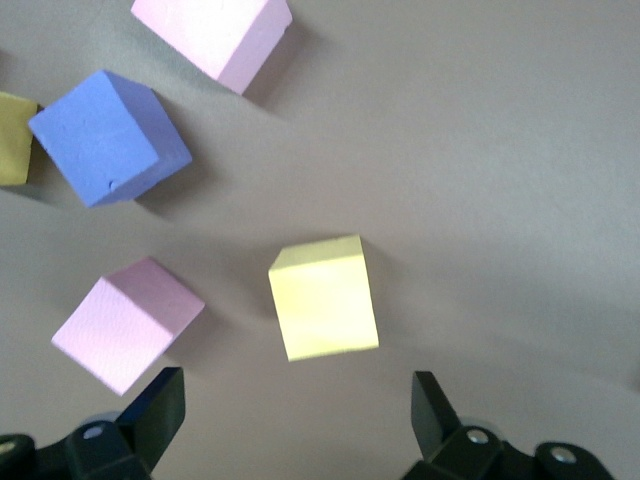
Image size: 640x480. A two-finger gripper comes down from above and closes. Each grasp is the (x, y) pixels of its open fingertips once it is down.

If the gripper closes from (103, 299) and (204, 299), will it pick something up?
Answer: No

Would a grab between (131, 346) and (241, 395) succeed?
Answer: No

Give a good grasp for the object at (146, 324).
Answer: [[90, 284], [179, 357]]

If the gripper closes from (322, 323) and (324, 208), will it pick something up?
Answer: No

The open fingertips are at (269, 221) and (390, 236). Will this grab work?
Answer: No

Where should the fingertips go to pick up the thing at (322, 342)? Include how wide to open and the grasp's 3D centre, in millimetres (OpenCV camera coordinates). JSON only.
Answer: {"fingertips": [[269, 302], [384, 282]], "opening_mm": 80, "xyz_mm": [2, 33, 266]}

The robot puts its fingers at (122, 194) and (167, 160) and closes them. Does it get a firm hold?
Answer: No

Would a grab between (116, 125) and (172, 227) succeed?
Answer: No

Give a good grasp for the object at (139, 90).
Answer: [[127, 70], [135, 208]]

